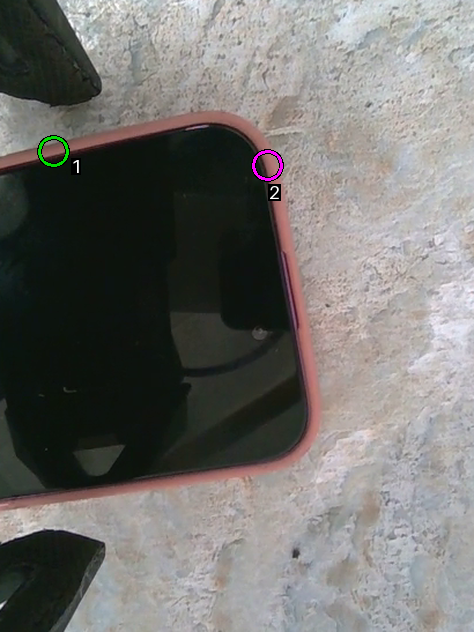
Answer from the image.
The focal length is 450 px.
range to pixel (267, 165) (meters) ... 0.09
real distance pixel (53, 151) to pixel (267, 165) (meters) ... 0.04
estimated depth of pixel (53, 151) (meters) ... 0.09
